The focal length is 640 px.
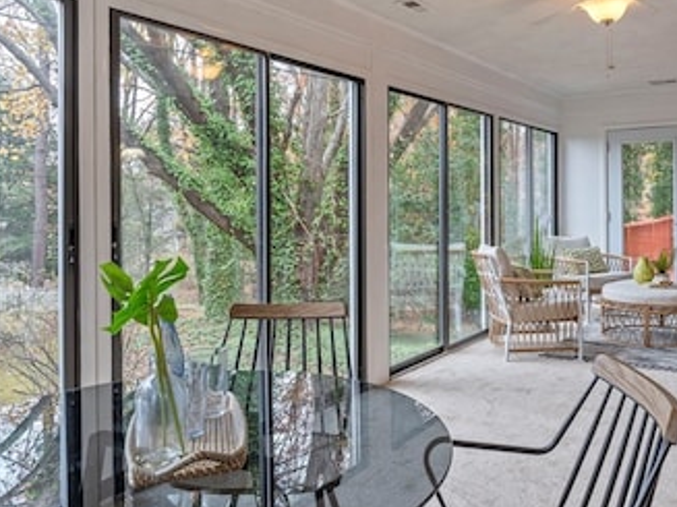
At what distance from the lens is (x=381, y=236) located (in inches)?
163

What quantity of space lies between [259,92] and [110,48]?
2.91 feet

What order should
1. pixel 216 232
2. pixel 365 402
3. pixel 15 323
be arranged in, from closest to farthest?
pixel 365 402
pixel 15 323
pixel 216 232

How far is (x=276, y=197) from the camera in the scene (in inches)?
138

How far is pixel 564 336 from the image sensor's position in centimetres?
520

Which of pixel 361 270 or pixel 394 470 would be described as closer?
pixel 394 470

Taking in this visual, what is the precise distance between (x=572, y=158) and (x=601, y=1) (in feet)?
14.5

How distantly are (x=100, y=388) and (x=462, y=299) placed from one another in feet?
12.2

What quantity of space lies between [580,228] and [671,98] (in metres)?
1.72

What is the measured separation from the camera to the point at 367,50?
3945 mm

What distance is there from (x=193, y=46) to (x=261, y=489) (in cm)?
225

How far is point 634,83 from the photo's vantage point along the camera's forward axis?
610 cm

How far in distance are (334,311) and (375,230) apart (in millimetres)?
1821

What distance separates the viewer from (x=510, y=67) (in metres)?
5.37

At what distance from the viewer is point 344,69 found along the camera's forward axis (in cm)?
379

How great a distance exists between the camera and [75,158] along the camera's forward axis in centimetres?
252

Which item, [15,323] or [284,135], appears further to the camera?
[284,135]

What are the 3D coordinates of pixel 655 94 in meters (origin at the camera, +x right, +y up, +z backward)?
(3.38, 1.70, -6.41)

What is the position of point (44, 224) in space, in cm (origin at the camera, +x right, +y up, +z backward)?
(-108, 12, -251)

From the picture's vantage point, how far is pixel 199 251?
3118 mm

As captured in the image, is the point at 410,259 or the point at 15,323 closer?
the point at 15,323

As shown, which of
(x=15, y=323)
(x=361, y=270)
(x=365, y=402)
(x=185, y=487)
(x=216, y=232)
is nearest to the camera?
(x=185, y=487)

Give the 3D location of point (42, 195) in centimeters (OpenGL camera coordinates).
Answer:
(-109, 23, -251)
